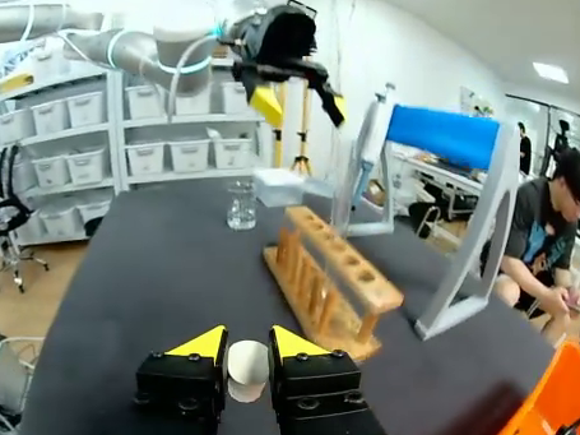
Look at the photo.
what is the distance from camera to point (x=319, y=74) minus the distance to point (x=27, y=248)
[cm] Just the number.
-118.3
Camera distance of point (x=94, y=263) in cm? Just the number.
36.2
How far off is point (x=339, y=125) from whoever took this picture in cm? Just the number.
31.5
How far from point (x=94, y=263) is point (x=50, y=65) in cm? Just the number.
196.1
